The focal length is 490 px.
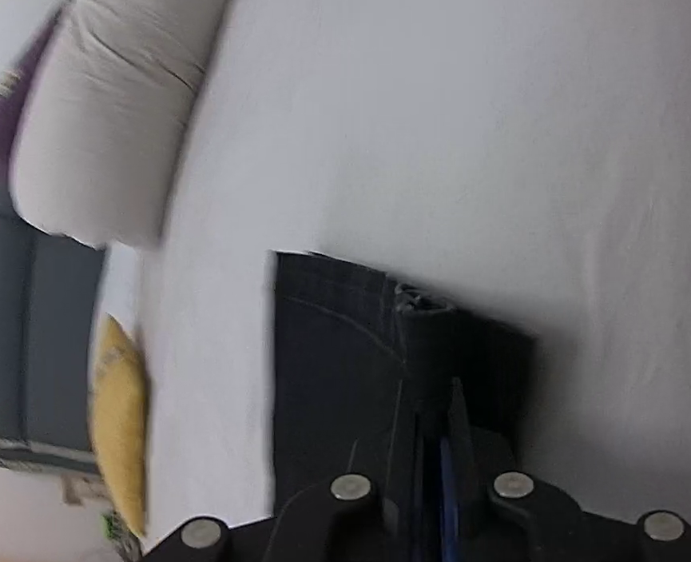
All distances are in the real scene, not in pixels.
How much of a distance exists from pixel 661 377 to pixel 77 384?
1899 millimetres

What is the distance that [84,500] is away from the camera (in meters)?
1.688

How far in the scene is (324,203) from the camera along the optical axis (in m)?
0.278

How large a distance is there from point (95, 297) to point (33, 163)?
0.907m

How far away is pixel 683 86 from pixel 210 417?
0.460 metres

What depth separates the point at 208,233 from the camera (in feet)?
1.841

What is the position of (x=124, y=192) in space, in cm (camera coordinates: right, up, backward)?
(-42.1, 15.9, -85.8)

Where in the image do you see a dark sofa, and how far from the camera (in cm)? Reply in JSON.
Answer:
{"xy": [32, 345], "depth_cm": 153.8}

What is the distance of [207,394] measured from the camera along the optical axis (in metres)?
0.473

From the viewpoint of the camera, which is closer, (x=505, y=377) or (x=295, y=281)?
(x=505, y=377)

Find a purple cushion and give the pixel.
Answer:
(0, 122)

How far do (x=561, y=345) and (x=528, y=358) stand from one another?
13mm

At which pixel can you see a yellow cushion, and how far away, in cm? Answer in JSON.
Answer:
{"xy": [121, 416], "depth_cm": 94.7}

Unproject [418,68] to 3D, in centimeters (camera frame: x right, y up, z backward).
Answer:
(3.2, 9.9, -21.5)

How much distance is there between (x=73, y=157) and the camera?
810 mm

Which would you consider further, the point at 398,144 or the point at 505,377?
the point at 398,144

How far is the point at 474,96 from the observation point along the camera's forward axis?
0.579 feet

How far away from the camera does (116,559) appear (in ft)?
5.706

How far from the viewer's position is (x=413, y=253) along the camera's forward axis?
0.198 metres

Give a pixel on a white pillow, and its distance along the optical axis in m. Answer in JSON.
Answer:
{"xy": [121, 113], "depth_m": 0.808}

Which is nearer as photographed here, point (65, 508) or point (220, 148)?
point (220, 148)
